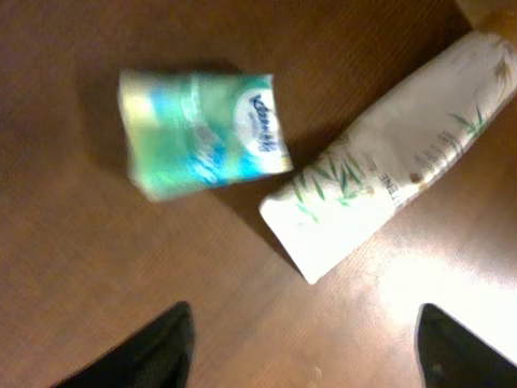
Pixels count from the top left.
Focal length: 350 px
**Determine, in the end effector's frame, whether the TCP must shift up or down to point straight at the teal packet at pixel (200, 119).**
Go up.

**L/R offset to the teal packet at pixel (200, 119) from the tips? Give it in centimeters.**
Looks like 4.9 centimeters left.

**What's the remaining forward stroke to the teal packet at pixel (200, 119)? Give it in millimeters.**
Looks like 91 millimeters.

